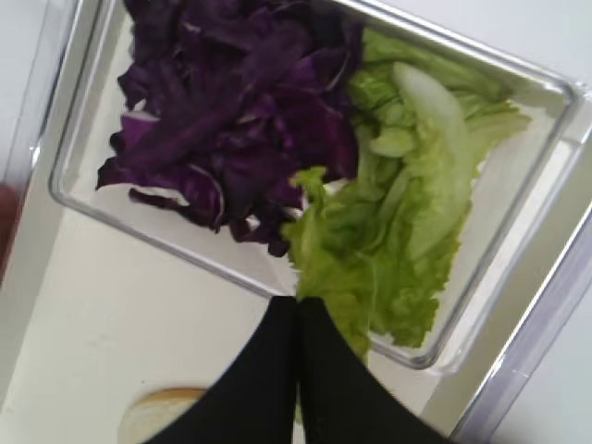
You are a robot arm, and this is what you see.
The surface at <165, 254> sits 10 inches from the camera.
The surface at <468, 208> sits 9 inches from the camera.
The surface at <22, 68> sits 10 inches from the camera.
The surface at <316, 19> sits 7 inches from the camera.
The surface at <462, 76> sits 8 inches from the camera.
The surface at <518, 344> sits 9 inches from the camera.
